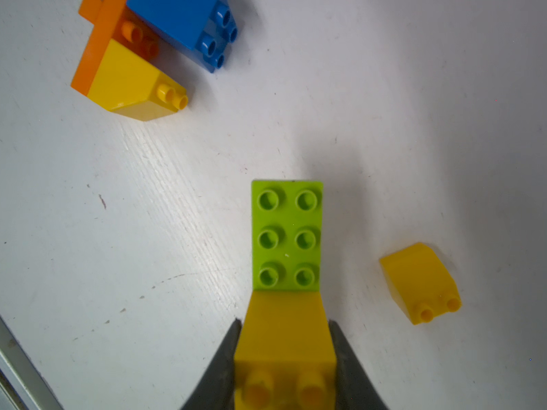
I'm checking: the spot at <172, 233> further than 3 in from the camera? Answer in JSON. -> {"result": true}
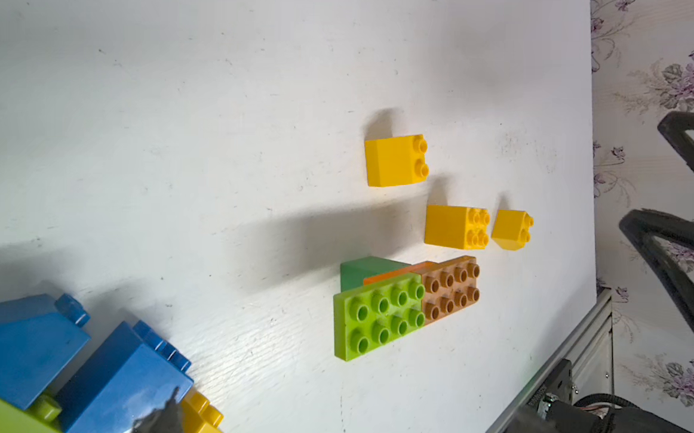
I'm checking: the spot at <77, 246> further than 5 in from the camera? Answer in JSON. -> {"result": true}
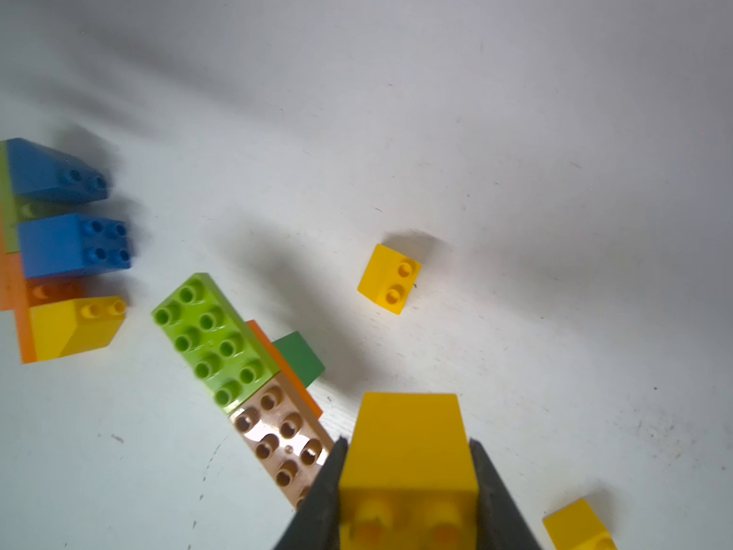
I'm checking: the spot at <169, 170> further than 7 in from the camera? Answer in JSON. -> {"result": true}
